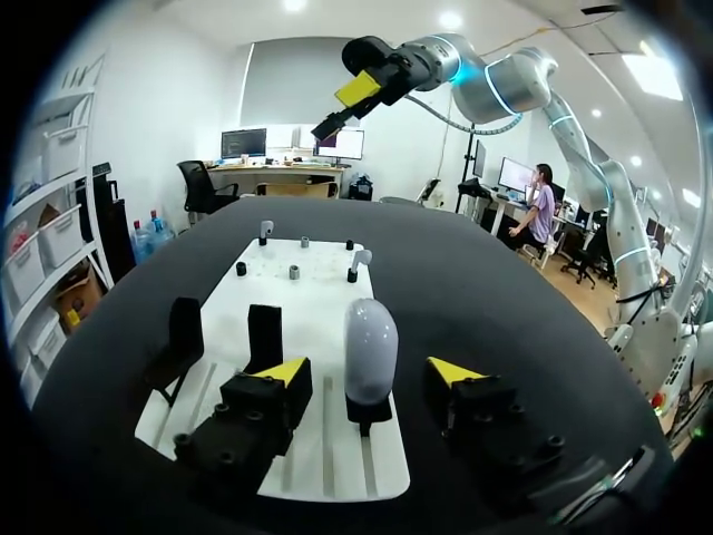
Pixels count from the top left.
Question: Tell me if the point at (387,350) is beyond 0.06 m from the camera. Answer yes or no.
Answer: yes

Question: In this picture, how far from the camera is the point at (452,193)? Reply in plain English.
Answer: The camera's distance to the point at (452,193) comes out to 2.75 m.

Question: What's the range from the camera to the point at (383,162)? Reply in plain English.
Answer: The point at (383,162) is at a depth of 2.54 m.

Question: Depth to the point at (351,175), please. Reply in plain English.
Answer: The estimated depth of the point at (351,175) from the camera is 2.59 m.

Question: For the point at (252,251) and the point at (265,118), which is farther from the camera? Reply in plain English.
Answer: Of the two, the point at (252,251) and the point at (265,118), the farther is the point at (265,118).

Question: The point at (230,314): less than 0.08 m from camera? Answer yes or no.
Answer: no

